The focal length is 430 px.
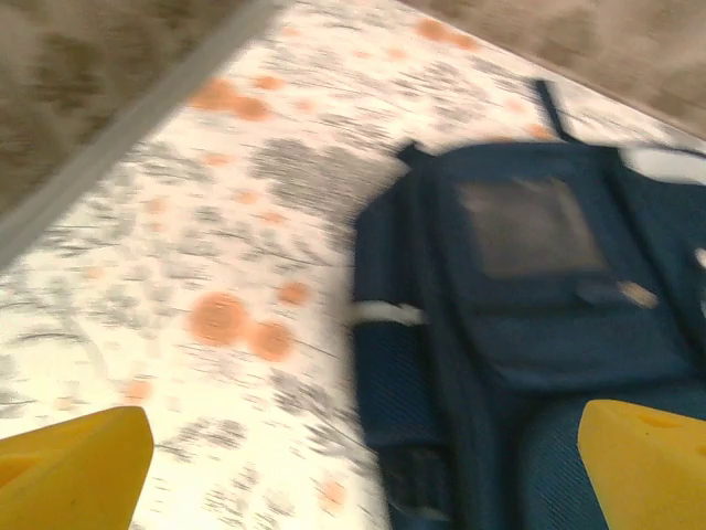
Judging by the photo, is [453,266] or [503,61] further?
[503,61]

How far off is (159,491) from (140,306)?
0.392 ft

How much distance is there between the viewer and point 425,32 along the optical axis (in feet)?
1.596

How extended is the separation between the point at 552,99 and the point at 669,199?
0.688 feet

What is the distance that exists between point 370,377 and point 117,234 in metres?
0.216

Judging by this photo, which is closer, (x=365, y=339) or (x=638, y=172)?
(x=365, y=339)

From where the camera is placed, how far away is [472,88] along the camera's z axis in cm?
45.3

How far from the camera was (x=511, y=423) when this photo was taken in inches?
8.48

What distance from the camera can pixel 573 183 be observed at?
0.309 meters

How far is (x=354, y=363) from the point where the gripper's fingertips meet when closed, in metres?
0.179

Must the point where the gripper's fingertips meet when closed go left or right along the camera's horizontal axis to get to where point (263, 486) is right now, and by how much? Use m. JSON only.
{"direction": "left", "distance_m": 0.059}

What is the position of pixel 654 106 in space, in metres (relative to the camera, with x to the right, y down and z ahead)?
(0.349, -0.186, 0.497)

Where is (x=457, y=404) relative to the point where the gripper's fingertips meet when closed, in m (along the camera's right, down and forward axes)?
(0.052, 0.040, 0.136)

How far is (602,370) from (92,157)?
1.291 ft

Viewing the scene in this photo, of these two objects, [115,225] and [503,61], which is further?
[503,61]

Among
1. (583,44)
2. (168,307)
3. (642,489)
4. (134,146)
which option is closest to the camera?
(642,489)

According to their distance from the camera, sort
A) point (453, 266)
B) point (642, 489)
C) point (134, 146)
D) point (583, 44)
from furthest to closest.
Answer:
point (583, 44), point (134, 146), point (453, 266), point (642, 489)

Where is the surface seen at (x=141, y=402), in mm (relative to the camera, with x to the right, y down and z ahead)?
(-136, 86, 269)

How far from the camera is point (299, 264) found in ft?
1.080

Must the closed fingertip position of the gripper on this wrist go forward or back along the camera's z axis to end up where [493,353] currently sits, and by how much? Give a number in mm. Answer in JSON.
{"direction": "forward", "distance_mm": 142}

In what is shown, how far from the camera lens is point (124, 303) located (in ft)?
0.969

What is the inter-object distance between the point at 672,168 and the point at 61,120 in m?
0.498

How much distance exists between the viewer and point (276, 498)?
10.08 inches

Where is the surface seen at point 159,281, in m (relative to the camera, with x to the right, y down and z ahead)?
(-0.142, 0.011, 0.307)

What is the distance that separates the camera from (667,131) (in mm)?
472

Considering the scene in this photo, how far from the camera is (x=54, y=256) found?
0.994 feet

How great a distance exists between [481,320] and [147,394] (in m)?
0.213
